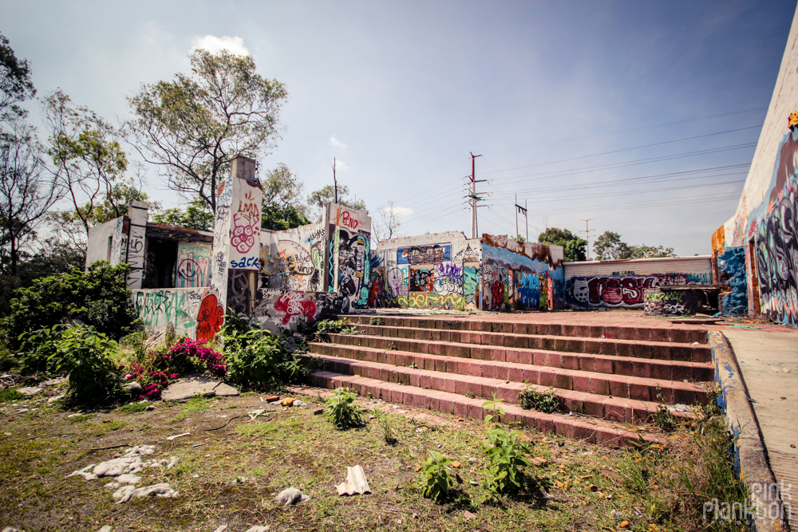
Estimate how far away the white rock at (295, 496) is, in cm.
260.2
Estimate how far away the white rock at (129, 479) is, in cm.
285.2
